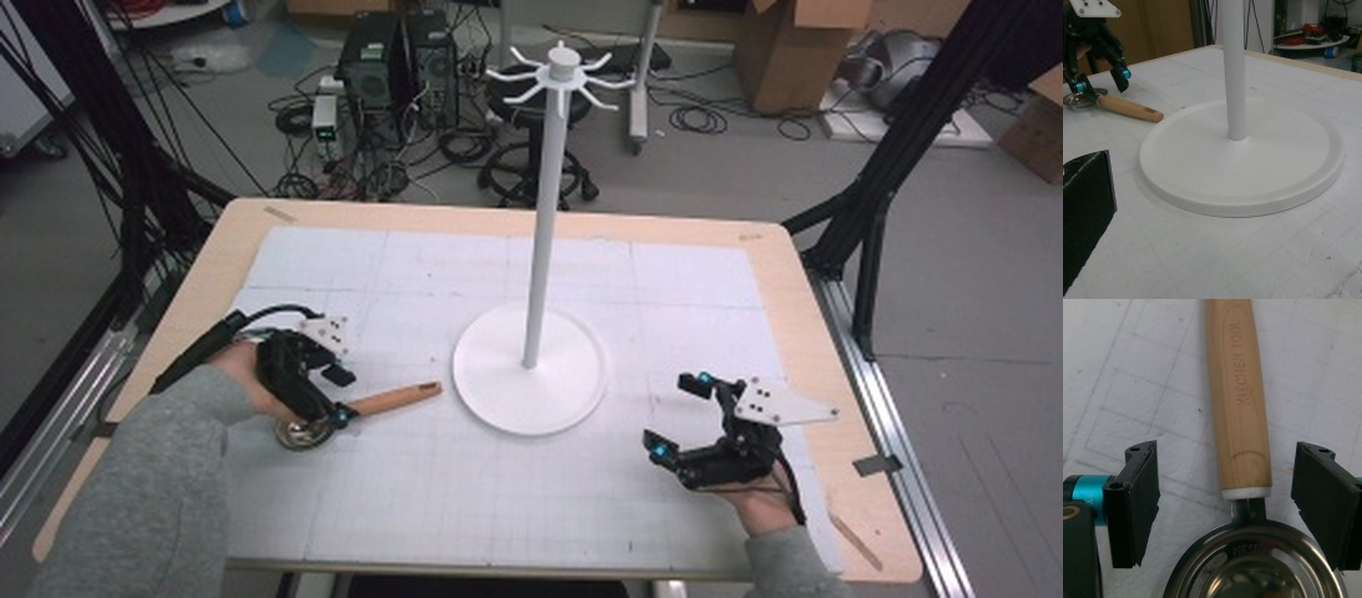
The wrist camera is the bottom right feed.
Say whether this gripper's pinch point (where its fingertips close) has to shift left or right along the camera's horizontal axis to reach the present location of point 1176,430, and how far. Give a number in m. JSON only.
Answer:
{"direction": "left", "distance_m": 0.021}

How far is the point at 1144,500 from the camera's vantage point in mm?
79

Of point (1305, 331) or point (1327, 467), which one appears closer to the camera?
point (1327, 467)

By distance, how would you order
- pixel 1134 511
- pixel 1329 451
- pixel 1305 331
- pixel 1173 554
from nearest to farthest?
pixel 1134 511
pixel 1329 451
pixel 1173 554
pixel 1305 331

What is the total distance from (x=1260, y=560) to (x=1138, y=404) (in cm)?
8.5

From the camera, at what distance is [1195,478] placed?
0.12 m

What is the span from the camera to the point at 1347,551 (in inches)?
2.84

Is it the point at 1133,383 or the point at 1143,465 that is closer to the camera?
the point at 1143,465

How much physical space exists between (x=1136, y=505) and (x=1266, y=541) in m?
0.06

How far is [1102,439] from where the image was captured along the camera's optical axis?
0.12 m

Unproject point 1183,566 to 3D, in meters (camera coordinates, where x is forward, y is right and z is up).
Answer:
(0.108, -0.012, -0.047)

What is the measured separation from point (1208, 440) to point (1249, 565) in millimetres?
55

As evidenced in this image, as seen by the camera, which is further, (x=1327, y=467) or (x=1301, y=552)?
(x=1301, y=552)

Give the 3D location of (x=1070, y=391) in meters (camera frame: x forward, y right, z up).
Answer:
(0.120, -0.065, 0.026)

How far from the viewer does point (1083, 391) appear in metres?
0.12

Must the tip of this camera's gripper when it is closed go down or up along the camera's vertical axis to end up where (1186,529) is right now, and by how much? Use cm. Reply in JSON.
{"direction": "down", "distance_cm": 2.8}

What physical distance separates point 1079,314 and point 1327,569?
15.7 cm

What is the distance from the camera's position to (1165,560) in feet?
0.38

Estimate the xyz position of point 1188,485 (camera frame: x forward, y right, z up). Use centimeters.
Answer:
(12.0, -1.1, -1.6)

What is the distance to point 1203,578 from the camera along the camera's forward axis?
0.355 feet

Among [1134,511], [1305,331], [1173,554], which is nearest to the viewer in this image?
[1134,511]

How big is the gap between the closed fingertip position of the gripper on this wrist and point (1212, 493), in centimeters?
1.5

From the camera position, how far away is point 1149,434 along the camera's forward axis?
122mm

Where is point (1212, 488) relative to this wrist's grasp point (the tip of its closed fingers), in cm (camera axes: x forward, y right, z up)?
(0.7, -0.5, -1.1)

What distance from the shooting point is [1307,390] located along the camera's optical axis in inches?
5.26

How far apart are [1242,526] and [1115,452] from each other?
63mm
